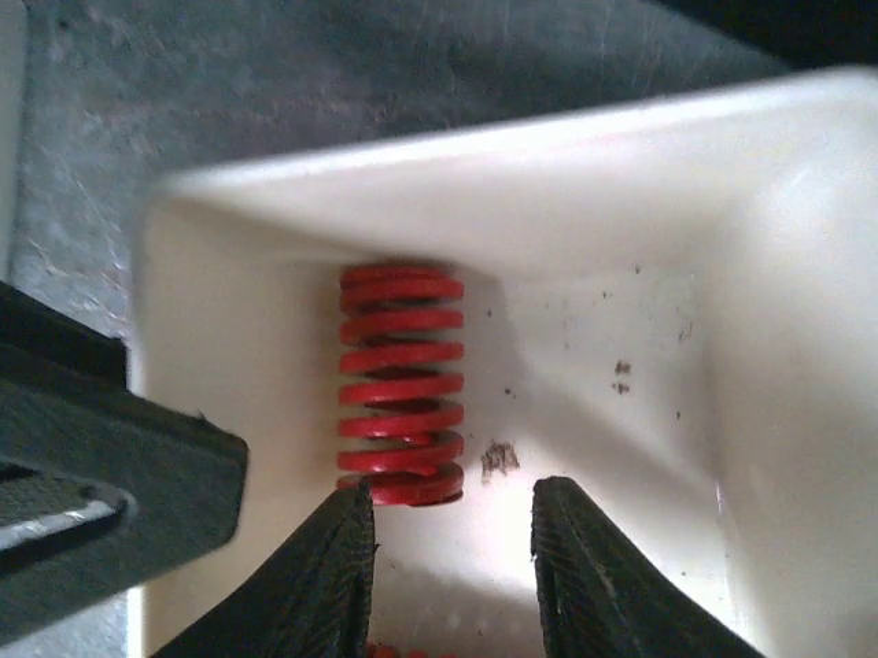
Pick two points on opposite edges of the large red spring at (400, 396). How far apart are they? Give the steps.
Real span ≈ 5.5 cm
Edges: (400, 266), (400, 505)
Span in pixels = 505 - 266 = 239 px
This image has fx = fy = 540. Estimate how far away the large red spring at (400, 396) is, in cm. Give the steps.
Distance = focal length * real span / span in pixels = 540 * 5.5 / 239 = 12.4 cm
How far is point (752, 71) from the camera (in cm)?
13.1
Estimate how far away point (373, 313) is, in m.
0.13
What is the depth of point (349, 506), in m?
0.08
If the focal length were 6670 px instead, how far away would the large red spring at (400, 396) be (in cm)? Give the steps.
Distance = focal length * real span / span in pixels = 6670 * 5.5 / 239 = 153.5 cm
